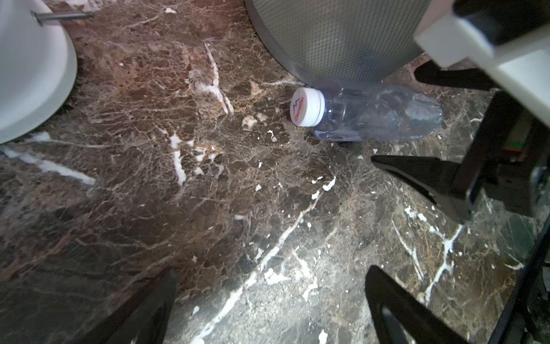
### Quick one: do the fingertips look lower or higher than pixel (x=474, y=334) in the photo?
Higher.

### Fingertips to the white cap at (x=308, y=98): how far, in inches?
5.1 in.

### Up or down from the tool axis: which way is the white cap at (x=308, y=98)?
Up.

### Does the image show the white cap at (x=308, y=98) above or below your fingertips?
Above.

